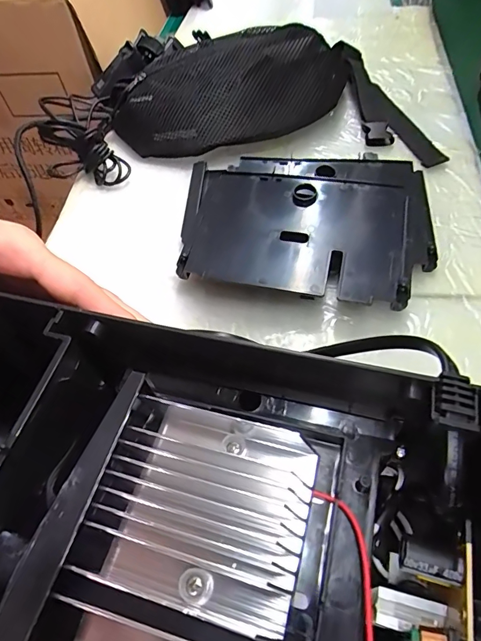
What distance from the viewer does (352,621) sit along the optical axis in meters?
0.14

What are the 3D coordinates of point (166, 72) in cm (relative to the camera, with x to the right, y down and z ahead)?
(-8.4, -28.0, 46.7)

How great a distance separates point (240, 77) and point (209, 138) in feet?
0.23

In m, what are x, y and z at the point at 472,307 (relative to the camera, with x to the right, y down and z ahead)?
(0.180, -0.010, 0.321)

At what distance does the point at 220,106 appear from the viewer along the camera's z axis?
0.45 m

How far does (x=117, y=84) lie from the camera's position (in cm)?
49.3

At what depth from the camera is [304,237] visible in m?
0.34

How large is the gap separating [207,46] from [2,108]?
1.172ft

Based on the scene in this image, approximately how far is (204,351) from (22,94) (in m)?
0.63

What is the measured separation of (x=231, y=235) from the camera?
0.34m

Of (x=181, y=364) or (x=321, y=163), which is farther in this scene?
(x=321, y=163)

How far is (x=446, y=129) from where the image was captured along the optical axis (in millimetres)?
468

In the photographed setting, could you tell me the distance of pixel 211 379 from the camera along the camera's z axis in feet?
0.63

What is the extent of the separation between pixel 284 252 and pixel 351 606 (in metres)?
0.24

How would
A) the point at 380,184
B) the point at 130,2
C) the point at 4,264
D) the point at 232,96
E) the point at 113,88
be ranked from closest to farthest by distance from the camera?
the point at 4,264, the point at 380,184, the point at 232,96, the point at 113,88, the point at 130,2

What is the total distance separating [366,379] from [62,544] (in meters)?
0.12

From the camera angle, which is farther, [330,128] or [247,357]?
[330,128]

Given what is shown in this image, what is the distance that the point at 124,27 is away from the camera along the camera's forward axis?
2.440 ft

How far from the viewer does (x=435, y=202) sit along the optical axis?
38.1 centimetres

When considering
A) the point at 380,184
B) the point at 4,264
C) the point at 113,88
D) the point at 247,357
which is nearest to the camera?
the point at 247,357

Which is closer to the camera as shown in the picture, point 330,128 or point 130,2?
point 330,128

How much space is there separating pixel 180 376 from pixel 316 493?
80 mm

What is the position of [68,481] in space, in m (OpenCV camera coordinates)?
(-0.062, 0.058, 0.150)
